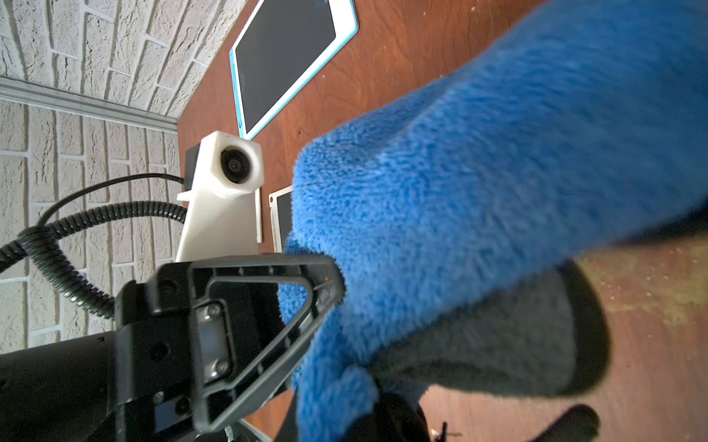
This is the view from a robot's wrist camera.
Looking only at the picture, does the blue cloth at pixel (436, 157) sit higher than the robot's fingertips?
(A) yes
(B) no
(A)

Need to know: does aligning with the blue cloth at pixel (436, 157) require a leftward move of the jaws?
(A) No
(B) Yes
(A)

